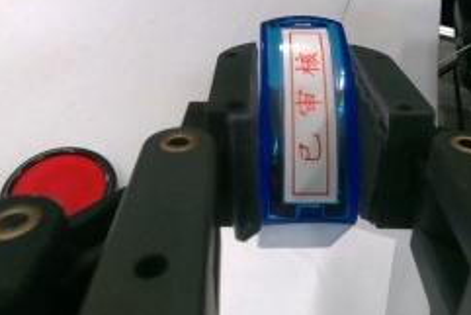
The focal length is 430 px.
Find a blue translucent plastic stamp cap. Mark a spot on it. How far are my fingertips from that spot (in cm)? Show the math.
Where the fingertips would meet: pixel (290, 102), depth ≈ 10.8 cm
Blue translucent plastic stamp cap: pixel (307, 79), depth ≈ 10.1 cm
Ahead = object depth - fingertip depth = 10.1 - 10.8 = -0.7 cm
Right of the fingertips ≈ 0.4 cm
Down from the fingertips ≈ -0.5 cm
Straight-line distance = √(ahead² + right² + down²) = √((-0.7)² + 0.4² + (-0.5)²) = 0.9 cm
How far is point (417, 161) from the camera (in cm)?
8.6
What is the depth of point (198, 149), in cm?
7.8
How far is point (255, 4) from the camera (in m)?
0.461
